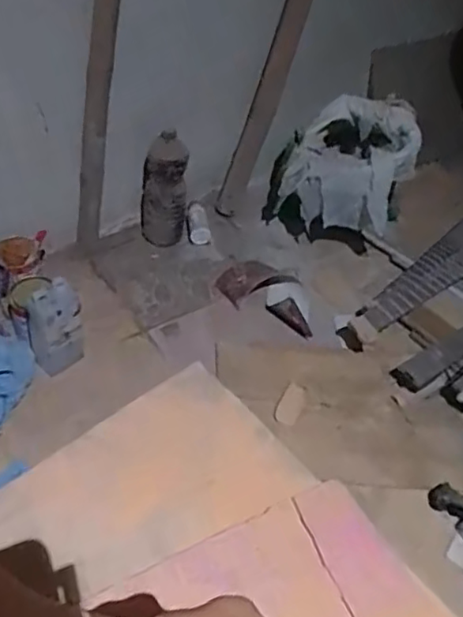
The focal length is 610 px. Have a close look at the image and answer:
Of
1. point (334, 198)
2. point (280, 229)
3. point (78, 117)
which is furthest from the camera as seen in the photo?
point (280, 229)

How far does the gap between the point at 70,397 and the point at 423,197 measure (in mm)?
1426

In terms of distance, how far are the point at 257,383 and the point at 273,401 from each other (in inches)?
2.21

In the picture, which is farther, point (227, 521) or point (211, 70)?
point (211, 70)

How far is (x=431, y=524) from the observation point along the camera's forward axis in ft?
3.70

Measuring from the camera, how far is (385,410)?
4.197 feet

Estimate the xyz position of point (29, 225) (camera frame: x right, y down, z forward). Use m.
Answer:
(-0.480, -0.198, 1.404)

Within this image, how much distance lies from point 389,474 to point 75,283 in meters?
0.79

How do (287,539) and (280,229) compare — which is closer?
(287,539)

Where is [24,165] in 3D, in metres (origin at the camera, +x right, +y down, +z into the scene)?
(-0.456, -0.317, 1.295)

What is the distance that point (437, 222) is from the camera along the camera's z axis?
6.921 ft

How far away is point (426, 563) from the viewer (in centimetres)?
110.6

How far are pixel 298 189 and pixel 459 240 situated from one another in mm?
444

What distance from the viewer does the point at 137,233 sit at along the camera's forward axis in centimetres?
156.3

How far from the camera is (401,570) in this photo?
0.66 meters

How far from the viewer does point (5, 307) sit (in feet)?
4.49

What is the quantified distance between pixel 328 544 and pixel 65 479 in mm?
279

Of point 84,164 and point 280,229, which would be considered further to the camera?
point 280,229

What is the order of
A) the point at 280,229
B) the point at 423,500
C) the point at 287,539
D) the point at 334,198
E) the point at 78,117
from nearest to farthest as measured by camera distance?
the point at 287,539, the point at 423,500, the point at 78,117, the point at 334,198, the point at 280,229

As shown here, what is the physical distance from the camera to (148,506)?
65.4 cm

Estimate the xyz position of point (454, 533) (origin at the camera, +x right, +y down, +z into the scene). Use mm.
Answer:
(372, 377, 1111)

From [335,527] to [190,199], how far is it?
3.756 feet

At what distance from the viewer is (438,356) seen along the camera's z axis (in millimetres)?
1335
